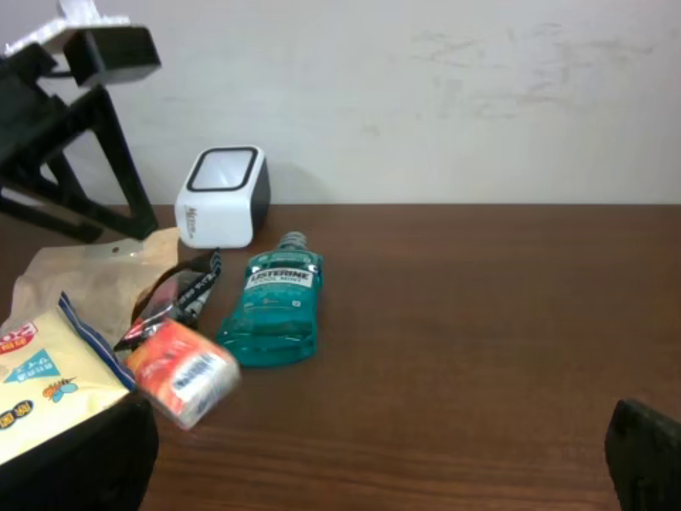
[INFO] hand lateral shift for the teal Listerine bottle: left by 0.084 metres
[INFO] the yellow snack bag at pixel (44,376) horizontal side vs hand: left
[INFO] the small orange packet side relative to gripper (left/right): left
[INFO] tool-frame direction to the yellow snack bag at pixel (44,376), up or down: down
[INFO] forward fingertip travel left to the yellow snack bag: 0.157 metres
